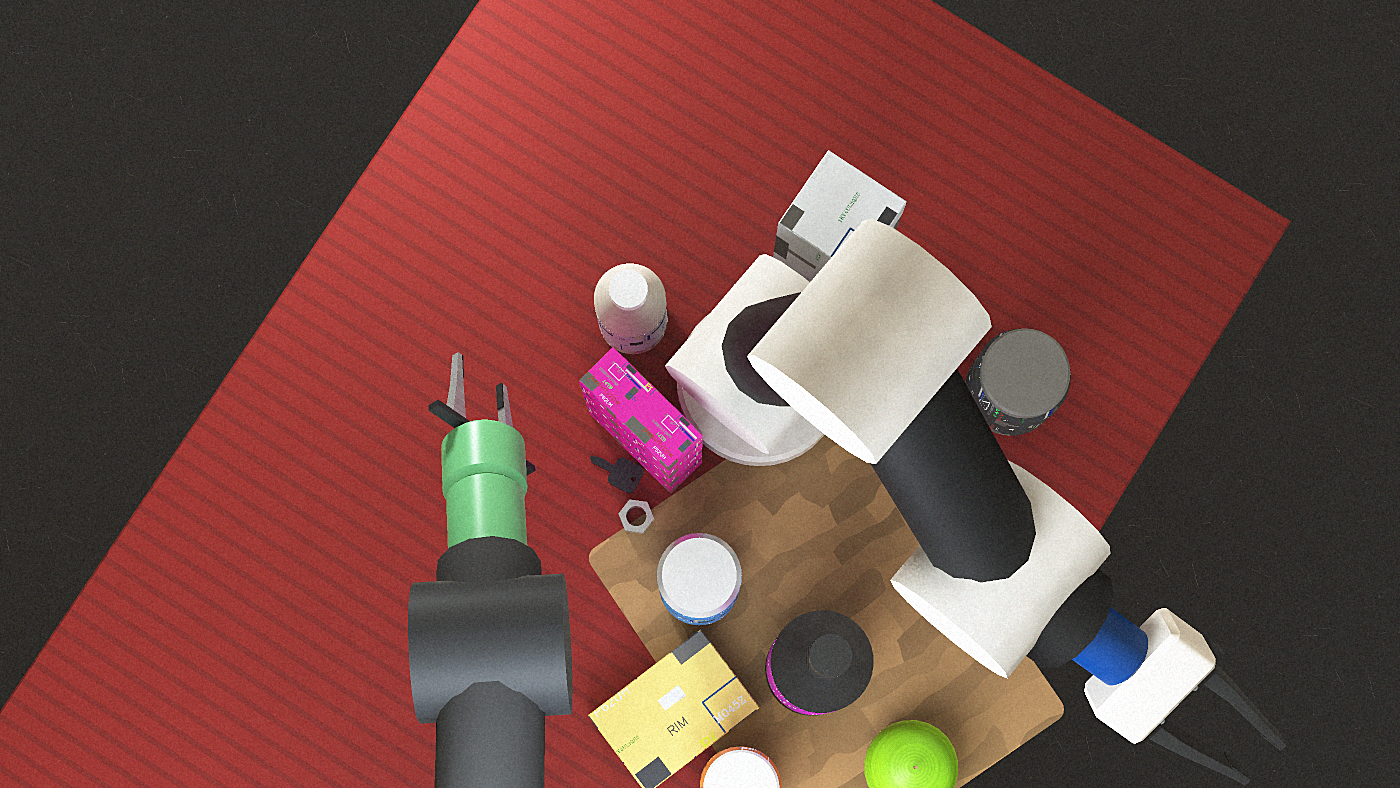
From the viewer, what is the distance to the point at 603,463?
6.770ft

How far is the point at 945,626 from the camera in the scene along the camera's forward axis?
5.669ft

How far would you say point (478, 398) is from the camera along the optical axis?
81.66 inches

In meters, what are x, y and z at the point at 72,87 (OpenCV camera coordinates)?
(-0.743, -0.363, 2.952)

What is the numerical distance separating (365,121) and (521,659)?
4.494 feet

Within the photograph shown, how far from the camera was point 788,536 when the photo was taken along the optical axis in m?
2.058

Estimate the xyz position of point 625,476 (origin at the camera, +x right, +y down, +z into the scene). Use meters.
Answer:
(-0.062, 0.068, 2.061)

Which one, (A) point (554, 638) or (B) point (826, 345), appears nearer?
(B) point (826, 345)

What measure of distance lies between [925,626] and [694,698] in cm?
20.4

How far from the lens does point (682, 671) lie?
1.996m

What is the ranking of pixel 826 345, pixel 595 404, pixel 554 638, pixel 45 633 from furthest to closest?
pixel 45 633 > pixel 595 404 > pixel 554 638 > pixel 826 345

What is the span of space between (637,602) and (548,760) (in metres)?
0.147

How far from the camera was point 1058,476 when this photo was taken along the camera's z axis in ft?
6.777

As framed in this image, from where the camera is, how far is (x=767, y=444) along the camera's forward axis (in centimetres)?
188.5

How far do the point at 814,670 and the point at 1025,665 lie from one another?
344 mm

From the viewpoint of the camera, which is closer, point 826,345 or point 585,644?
point 826,345

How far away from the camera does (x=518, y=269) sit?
2090mm

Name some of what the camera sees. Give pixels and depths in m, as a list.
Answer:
- bottle (631, 308): 1.943 m
